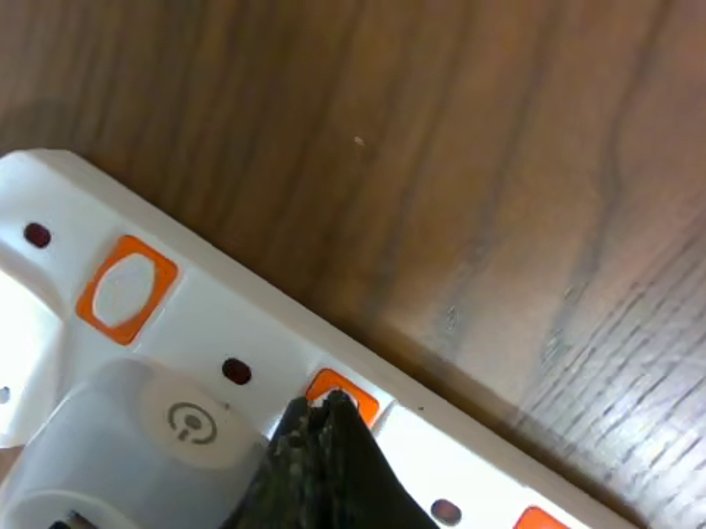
- Given the spot at pixel column 387, row 482 and the spot at pixel column 661, row 266, return the one farther from the camera.
- the spot at pixel column 661, row 266
- Given the spot at pixel column 65, row 491 and the spot at pixel column 562, row 448, return the one farther from the camera.
- the spot at pixel column 562, row 448
- Work out how far the spot at pixel column 661, row 266 is from the spot at pixel column 65, row 491.
- roughly 0.127m
- what is distance between the spot at pixel column 69, row 165 and the spot at pixel column 658, row 487
- roughly 0.165m
- Could you work out the distance between the spot at pixel column 562, row 448 and the spot at pixel column 519, row 196?
- roughly 0.065m
- Estimate the camera's range to the spot at pixel column 519, row 196.
- roughly 0.113m
